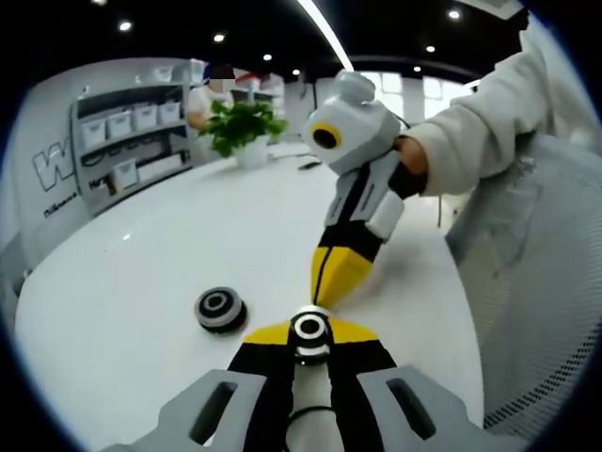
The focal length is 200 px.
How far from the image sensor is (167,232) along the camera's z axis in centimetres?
30.9

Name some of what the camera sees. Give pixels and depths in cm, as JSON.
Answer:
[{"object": "wheel", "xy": [311, 330], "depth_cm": 12.7}, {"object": "potted plant", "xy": [244, 121], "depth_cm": 64.0}]

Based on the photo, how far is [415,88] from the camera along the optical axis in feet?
11.546

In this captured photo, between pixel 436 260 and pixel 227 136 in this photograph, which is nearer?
pixel 436 260

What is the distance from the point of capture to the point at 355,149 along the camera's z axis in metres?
0.152

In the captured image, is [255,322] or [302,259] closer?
[255,322]

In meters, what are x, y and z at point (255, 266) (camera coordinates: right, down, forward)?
(-0.056, 0.038, 0.214)

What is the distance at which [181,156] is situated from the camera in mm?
2199

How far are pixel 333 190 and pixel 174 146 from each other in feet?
9.509

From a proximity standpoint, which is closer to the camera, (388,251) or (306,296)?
(306,296)

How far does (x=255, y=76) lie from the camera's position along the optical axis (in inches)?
124.49

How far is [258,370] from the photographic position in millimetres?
60

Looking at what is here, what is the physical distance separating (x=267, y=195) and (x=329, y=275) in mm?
326

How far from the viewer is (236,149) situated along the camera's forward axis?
28.28 inches

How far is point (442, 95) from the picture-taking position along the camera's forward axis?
130.08 inches

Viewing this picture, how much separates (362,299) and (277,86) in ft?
16.223

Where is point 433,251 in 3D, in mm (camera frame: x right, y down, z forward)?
(155, 25, 209)

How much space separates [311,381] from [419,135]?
0.238m
